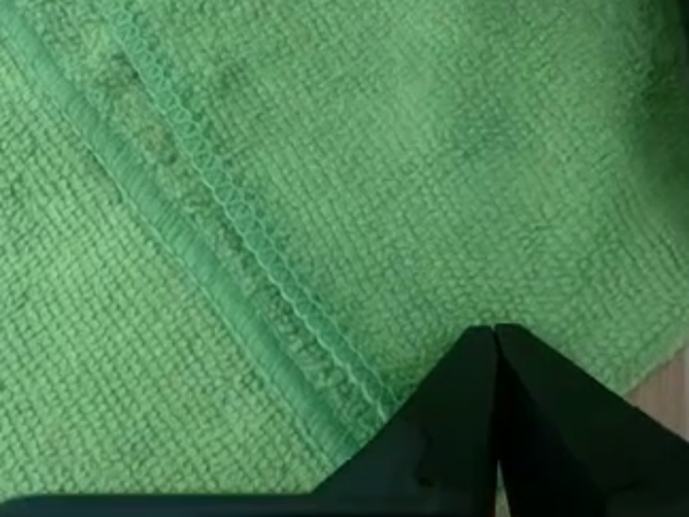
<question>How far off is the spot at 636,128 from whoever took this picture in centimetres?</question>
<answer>11.3cm.</answer>
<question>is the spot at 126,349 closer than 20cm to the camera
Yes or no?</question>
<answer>Yes.</answer>
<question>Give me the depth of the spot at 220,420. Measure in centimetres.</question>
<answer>11.2cm.</answer>
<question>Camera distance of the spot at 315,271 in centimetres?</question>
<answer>11.7cm.</answer>
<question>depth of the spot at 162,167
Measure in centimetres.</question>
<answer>12.6cm.</answer>
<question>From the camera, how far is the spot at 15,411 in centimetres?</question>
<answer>11.8cm.</answer>
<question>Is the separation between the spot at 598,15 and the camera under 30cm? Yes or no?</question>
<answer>Yes.</answer>
